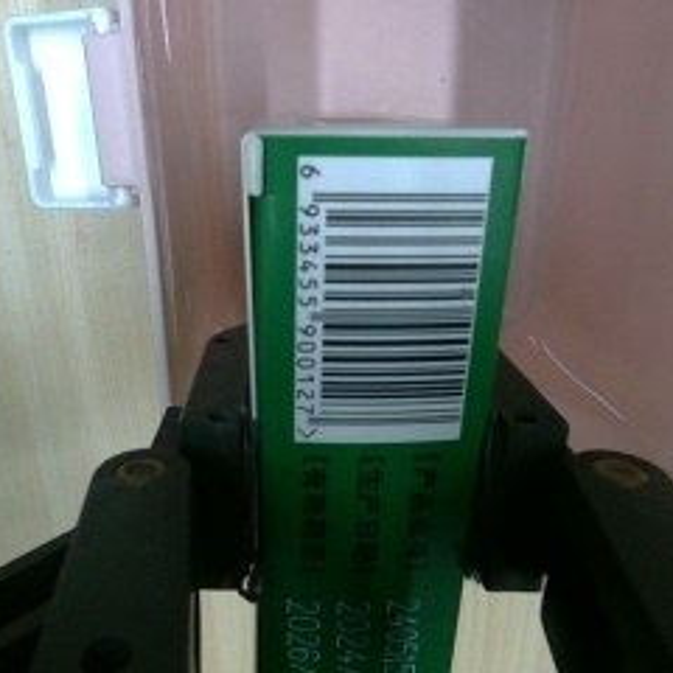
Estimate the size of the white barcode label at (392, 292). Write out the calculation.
Real size ≈ 3.5 cm
Opposite edges: (390, 440), (395, 157)
Apparent size = sqrt((395 - 390)^2 + (440 - 157)^2) = 283 px
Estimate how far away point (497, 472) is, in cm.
7.8
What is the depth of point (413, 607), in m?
0.087
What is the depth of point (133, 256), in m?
0.273
